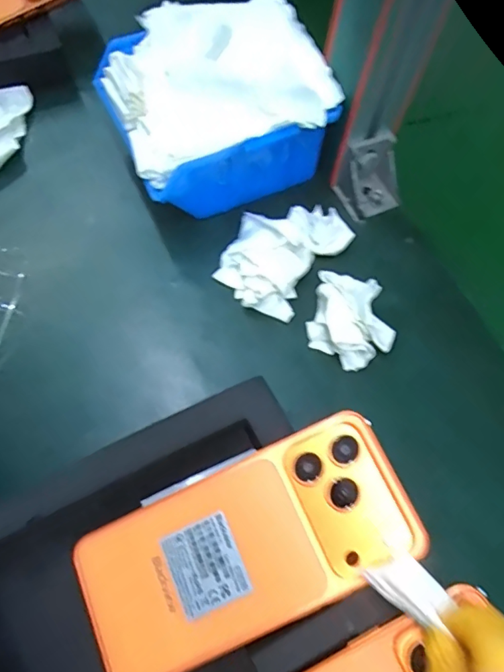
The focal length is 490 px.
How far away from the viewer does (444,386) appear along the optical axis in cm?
31.8

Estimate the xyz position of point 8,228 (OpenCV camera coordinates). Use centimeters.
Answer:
(-17.2, -7.6, 35.1)

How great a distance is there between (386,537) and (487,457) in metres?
0.117

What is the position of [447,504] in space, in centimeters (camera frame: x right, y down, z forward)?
(12.2, 10.5, 30.3)

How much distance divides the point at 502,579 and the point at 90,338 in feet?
0.958

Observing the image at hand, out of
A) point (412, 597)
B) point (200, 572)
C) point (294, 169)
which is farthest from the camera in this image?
point (294, 169)

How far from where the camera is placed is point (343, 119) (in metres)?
0.327

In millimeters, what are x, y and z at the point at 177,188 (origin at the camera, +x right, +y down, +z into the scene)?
(-47, -93, 314)

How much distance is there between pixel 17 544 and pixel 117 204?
0.764 ft

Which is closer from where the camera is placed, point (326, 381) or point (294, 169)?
point (326, 381)

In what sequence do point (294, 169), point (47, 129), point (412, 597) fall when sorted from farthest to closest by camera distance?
point (47, 129) > point (294, 169) > point (412, 597)

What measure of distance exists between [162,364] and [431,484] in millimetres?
186

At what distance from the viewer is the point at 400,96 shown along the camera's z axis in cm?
32.5

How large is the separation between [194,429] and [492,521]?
192 mm

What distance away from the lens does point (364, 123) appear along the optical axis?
333 mm

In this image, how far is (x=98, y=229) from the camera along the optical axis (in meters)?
0.357

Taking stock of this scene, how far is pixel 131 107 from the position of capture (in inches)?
12.70

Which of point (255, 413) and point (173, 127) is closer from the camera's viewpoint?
point (255, 413)

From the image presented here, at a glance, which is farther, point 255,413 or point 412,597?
point 255,413

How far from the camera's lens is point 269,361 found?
324 millimetres

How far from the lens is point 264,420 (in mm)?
275

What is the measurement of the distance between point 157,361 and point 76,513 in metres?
0.107

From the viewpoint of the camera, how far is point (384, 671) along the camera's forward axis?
0.706ft
